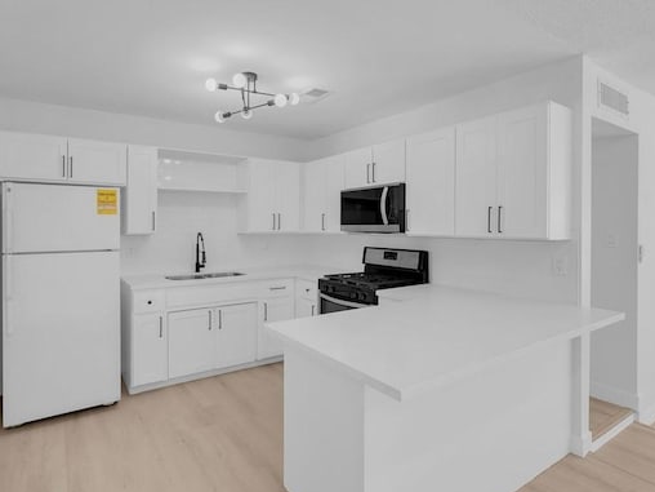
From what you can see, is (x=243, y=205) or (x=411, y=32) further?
(x=243, y=205)

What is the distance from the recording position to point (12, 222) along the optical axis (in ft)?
9.07

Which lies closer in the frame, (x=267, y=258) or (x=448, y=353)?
(x=448, y=353)

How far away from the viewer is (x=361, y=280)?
3580 mm

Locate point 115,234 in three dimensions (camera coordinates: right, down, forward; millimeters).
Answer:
(-1626, -89, 3178)

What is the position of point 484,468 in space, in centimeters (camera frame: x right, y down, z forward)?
(74, 105, 204)

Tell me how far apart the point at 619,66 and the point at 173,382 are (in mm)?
4055

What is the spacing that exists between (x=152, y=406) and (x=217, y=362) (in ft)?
2.37

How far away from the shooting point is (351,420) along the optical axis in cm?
164

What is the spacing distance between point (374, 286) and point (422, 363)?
183cm

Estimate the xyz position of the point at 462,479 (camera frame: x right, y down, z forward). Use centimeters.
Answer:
(60, 105, 194)

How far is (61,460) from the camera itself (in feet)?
8.09

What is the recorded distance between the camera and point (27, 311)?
284 cm

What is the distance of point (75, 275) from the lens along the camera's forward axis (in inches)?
118

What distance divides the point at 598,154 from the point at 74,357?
4.22 m

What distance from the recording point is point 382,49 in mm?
2538

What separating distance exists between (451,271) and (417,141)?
1063 millimetres

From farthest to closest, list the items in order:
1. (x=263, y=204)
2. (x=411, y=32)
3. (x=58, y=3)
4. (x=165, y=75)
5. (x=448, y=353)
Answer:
(x=263, y=204)
(x=165, y=75)
(x=411, y=32)
(x=58, y=3)
(x=448, y=353)

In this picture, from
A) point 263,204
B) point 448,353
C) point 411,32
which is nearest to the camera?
point 448,353

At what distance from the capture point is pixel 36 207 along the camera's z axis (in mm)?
2849

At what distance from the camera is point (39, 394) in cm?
288

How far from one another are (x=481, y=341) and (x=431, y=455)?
1.73ft

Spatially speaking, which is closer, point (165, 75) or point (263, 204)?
point (165, 75)
